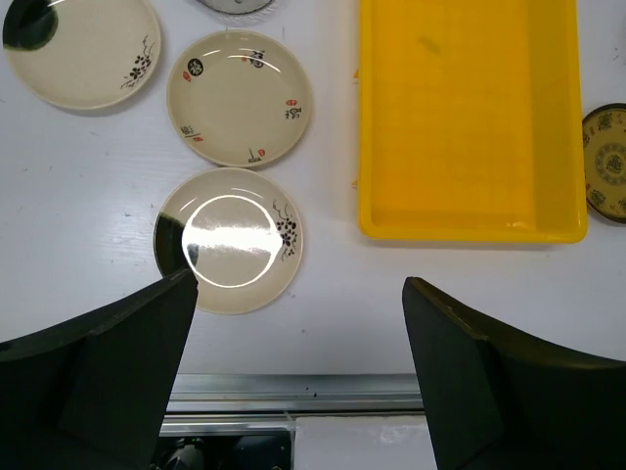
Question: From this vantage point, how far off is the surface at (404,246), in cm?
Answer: 43.4 centimeters or so.

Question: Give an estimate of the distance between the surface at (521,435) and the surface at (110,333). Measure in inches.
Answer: About 3.4 inches, straight-line.

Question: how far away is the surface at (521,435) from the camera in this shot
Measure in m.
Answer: Around 0.066 meters.

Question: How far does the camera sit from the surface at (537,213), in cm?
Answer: The depth is 45.2 centimeters.

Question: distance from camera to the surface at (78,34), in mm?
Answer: 404 millimeters or so.

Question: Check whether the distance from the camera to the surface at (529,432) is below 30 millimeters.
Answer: No

